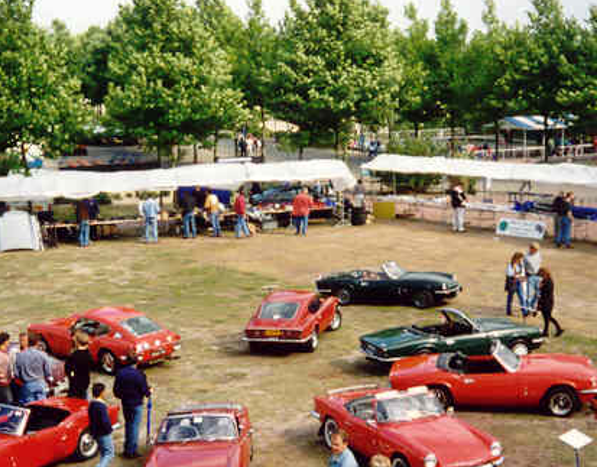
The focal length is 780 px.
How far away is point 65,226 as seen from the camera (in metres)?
35.4

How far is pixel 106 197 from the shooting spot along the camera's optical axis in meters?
50.5

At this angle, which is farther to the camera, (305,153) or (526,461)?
(305,153)

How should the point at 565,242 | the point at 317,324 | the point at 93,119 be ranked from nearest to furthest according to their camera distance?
1. the point at 317,324
2. the point at 565,242
3. the point at 93,119

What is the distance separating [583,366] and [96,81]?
64.4 meters

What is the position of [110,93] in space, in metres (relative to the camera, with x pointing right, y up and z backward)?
(-10.74, 8.01, -44.75)

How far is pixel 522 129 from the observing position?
71.5 m

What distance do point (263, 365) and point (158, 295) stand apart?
7.67 meters

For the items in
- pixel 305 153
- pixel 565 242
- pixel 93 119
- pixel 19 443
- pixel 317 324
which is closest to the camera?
pixel 19 443

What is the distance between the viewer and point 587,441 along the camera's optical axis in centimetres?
1098

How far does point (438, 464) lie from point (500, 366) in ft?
12.7

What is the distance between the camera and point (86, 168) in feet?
193

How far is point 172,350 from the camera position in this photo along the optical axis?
57.4 feet

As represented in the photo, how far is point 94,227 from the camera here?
3752 cm

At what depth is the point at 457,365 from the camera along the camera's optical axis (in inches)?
576

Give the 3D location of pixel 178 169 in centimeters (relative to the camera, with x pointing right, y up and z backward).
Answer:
(-570, 301, -3714)

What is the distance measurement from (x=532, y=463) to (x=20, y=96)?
3573 cm

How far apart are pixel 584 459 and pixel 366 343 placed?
5600 millimetres

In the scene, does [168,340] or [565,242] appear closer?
[168,340]

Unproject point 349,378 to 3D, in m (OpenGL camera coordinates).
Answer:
(1.07, -3.07, -16.58)

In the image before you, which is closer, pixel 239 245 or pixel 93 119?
pixel 239 245

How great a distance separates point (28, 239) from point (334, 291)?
54.0 ft

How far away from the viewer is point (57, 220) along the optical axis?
3887 centimetres
